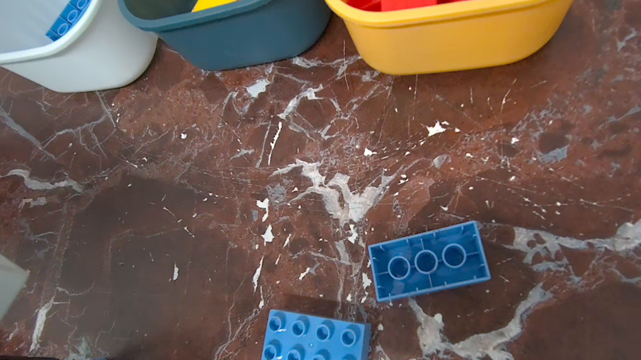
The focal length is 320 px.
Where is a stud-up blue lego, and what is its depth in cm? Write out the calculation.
Location: (314, 346)
Endpoints: (264, 339), (368, 355)
Span in the image = sqrt((368 - 264)^2 + (355 - 339)^2) = 105 px
Physical span: about 6.6 cm
Depth = focal length * physical span / span in the image = 320 * 6.6 / 105 = 20.1 cm
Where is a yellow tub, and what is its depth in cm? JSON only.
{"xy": [480, 32], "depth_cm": 18.2}
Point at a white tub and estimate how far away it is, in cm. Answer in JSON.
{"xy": [99, 57], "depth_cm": 27.0}
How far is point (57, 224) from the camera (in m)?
0.296
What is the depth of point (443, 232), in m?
0.186
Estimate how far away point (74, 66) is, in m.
0.270
